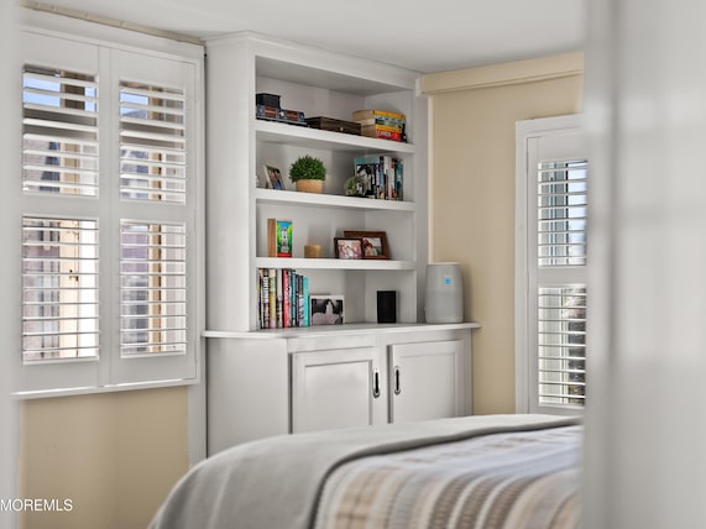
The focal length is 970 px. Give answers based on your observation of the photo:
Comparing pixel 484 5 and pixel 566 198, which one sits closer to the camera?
pixel 484 5

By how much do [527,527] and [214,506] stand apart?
3.24 feet

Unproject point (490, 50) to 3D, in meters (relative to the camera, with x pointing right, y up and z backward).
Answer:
(0.69, 1.08, -4.92)

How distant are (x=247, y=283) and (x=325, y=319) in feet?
2.77

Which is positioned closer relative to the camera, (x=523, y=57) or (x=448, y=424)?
(x=448, y=424)

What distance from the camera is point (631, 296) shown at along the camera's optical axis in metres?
1.38

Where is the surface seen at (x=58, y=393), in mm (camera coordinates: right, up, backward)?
(-1212, -532, -3999)

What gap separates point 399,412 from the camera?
4971 mm

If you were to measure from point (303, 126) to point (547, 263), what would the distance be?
1465 millimetres

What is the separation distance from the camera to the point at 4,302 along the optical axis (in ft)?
7.91

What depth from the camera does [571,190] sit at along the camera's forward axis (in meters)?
5.05

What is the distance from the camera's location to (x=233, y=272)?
14.9 feet

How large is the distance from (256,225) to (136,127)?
0.82 metres

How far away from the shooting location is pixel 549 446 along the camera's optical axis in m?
2.83

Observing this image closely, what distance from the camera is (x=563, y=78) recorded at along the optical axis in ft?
16.7

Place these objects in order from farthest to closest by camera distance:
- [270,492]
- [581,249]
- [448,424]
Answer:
[581,249], [448,424], [270,492]

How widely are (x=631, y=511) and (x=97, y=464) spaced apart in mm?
3291

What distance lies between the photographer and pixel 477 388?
214 inches

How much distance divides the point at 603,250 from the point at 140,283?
320 cm

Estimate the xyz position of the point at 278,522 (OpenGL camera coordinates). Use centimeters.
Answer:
(-20, -68, -258)

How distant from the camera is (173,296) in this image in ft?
14.7

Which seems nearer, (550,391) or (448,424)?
(448,424)

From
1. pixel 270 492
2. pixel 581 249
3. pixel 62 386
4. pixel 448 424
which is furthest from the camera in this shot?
pixel 581 249
